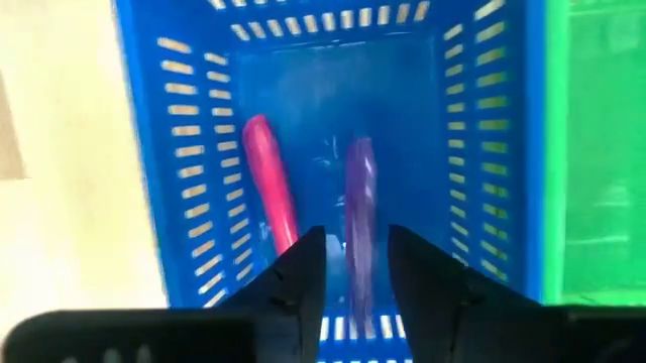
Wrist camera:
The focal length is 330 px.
pink marker in frame: True
the purple marker distance from lens (inches): 5.6
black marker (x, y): Not in view
